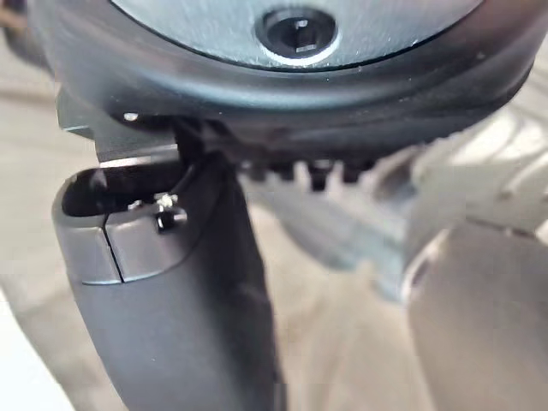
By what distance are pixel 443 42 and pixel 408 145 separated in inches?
1.23

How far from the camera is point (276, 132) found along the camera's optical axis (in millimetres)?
64

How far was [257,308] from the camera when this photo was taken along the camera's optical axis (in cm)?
7.2

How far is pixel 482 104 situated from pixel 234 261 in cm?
7.3

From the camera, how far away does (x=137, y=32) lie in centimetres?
4.5

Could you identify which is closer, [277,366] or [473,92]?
[473,92]

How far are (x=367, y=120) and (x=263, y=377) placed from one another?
2.80 inches

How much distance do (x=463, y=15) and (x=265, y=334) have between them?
84 millimetres

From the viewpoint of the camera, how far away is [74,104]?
0.061 meters

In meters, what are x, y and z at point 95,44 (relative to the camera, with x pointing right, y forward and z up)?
(-0.033, 0.046, 0.030)

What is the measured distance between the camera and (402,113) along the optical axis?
61 mm

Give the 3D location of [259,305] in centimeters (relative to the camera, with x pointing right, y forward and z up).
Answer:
(-0.6, 7.4, -2.8)

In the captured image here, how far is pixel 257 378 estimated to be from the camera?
0.067 m

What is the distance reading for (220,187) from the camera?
6.3 centimetres

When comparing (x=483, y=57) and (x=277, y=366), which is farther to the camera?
(x=277, y=366)

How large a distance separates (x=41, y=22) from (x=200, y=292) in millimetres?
60

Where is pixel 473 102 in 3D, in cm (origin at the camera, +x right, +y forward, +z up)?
(4.7, 6.3, 2.6)

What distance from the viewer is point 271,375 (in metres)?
0.075

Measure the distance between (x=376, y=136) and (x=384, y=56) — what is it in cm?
2.2

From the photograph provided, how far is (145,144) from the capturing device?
0.184ft

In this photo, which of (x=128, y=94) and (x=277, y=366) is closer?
(x=128, y=94)
